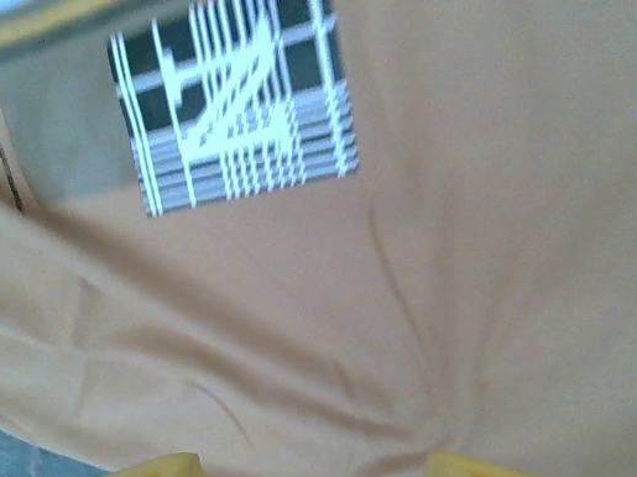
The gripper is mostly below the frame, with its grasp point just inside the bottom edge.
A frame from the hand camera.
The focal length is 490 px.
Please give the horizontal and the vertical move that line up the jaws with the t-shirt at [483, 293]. Right: 4.9 cm, then up: 1.2 cm
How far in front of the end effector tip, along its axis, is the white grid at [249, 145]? 8.4 cm
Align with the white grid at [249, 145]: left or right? Left
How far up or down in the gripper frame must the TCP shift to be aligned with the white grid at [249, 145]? Up: 4.8 cm
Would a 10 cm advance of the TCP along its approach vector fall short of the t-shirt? No
